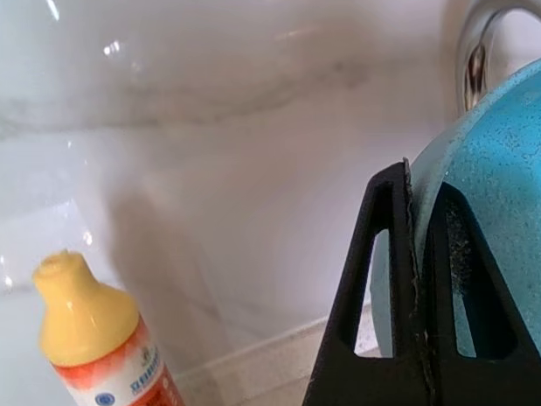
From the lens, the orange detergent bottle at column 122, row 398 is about 36.3 centimetres away.
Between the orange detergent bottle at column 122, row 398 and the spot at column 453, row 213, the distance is 30.5 centimetres.
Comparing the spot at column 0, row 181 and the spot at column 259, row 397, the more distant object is the spot at column 259, row 397.
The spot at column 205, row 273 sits 48.7 centimetres from the camera.
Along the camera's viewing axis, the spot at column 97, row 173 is 44.1 centimetres out.
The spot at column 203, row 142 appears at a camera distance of 44.4 centimetres.
